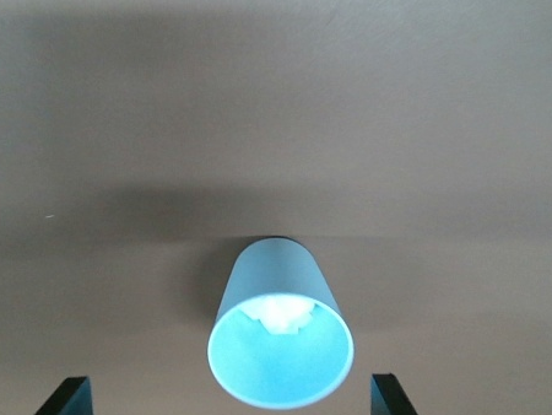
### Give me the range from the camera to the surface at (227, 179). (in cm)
The depth is 29.4 cm.

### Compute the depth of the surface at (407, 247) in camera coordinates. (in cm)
Close to 31.7 cm.

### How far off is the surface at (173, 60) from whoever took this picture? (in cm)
Depth: 26.4 cm.

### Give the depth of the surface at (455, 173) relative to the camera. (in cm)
It's about 29.6 cm away.

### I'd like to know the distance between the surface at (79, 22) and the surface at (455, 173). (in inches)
It comes to 9.3 in.

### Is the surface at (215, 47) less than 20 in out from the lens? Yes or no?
Yes

